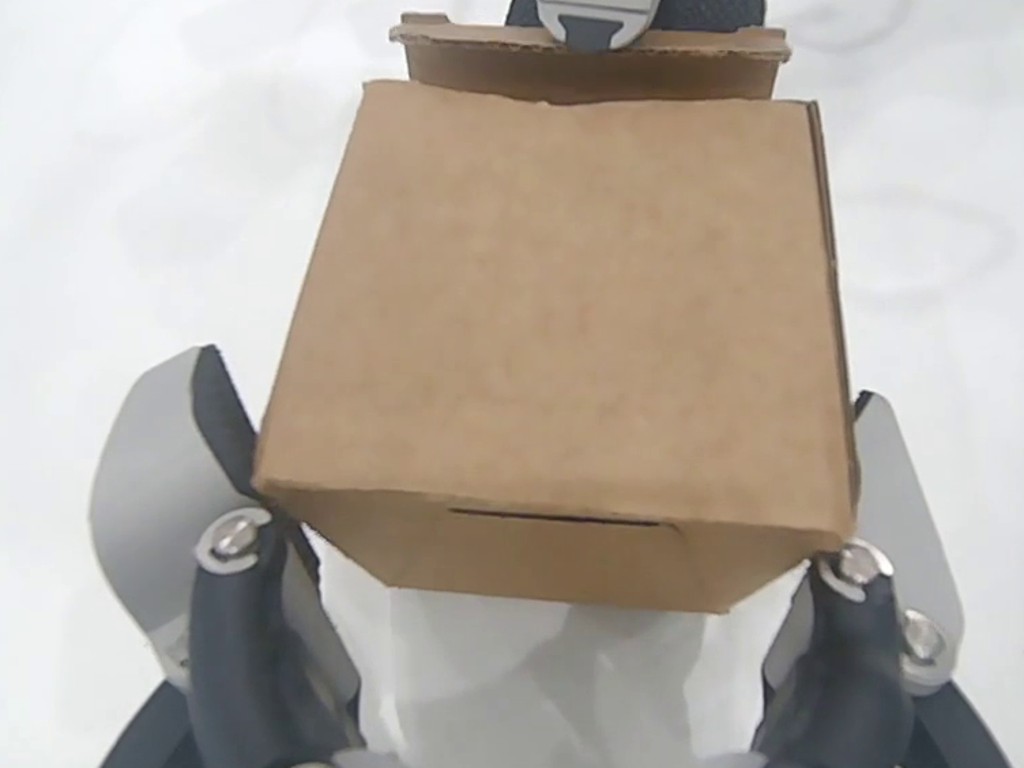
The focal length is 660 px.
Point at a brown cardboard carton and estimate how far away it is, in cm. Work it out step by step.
Position in the image: (563, 364)
Opposite edges: (298, 303), (839, 325)
Size in pixels = √((839 − 298)² + (325 − 303)²) = 541 px
True size ≈ 8.2 cm
Depth = focal length × true size ÷ size in pixels = 660 × 8.2 ÷ 541 = 10.0 cm
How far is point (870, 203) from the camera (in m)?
0.21
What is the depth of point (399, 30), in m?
0.11
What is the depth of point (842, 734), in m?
0.07
